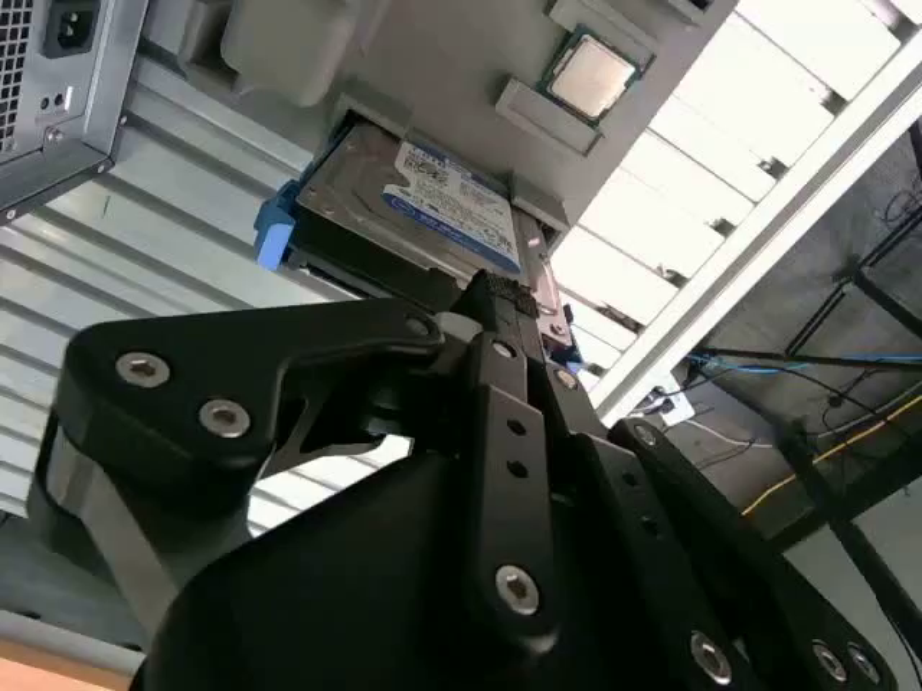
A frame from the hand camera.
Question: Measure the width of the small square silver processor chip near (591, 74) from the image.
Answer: I'd estimate 3.6 centimeters.

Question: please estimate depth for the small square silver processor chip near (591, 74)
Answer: I'd say 27.3 centimeters.

